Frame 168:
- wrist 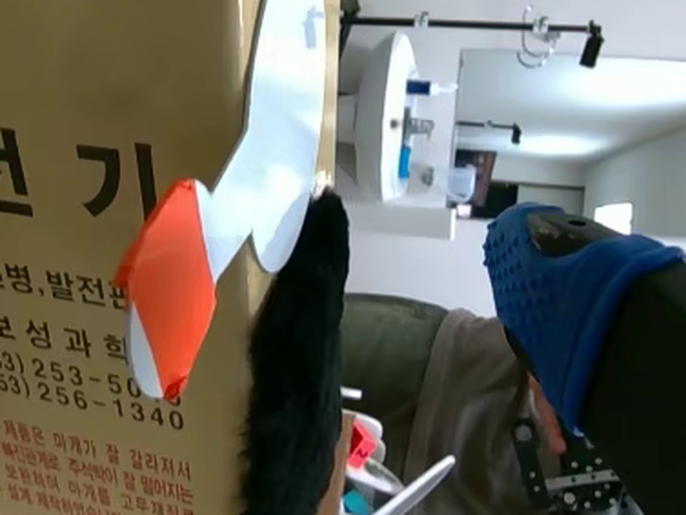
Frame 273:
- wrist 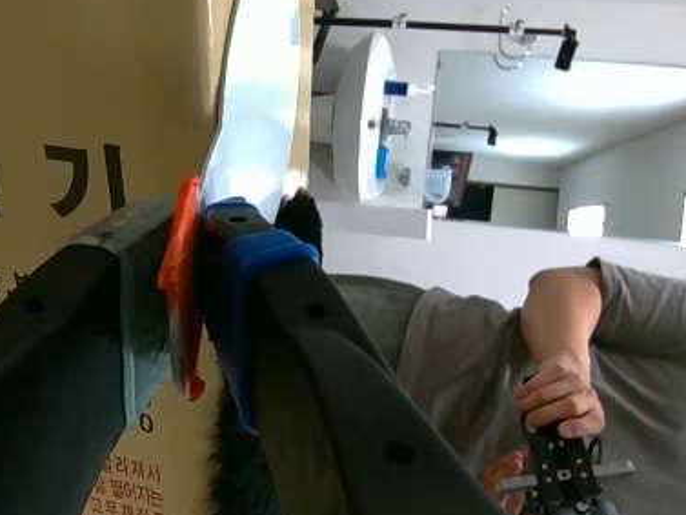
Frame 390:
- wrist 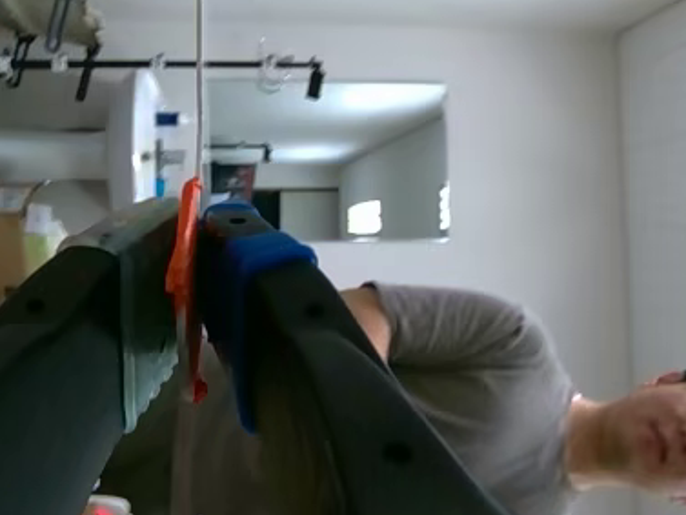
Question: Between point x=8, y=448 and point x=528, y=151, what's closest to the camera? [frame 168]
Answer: point x=8, y=448

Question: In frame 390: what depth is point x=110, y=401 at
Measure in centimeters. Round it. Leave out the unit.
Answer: 10

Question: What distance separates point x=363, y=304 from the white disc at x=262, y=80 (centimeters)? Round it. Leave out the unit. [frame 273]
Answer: 97

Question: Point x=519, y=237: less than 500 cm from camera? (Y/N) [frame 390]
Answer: Y

